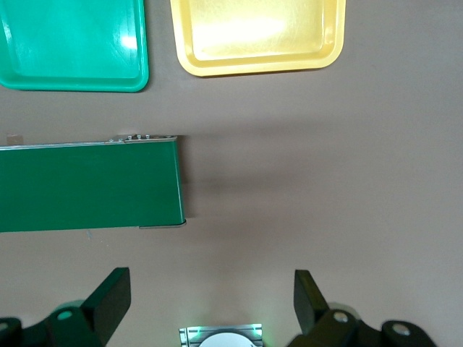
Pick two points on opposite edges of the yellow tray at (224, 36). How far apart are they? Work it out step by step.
Actual span ~ 26.4 cm
Opposite edges: (175, 37), (343, 37)
Span in the image = 343 - 175 = 168 px
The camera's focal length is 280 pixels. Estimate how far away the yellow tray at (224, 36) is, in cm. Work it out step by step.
Depth = focal length * actual span / span in the image = 280 * 26.4 / 168 = 44.0 cm
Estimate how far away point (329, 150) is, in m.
0.524
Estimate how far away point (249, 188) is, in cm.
54.6
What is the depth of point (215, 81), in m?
0.480
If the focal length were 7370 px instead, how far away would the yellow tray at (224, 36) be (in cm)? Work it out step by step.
Depth = focal length * actual span / span in the image = 7370 * 26.4 / 168 = 1158.1 cm
